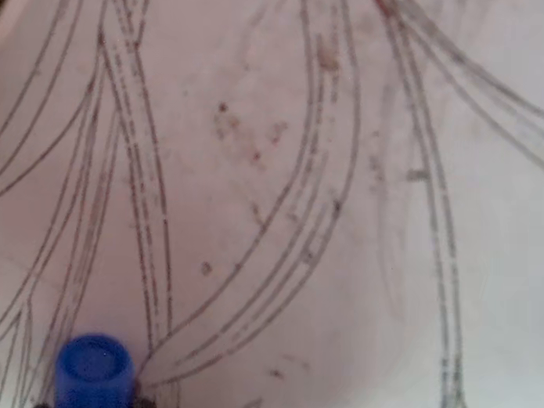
| lens-to-worktop at [489, 324] distance (cm) | 9.7 |
| pixel [355, 298] depth (from camera) (cm) | 9.4 |
| pixel [331, 251] z distance from camera (cm) | 9.1 |
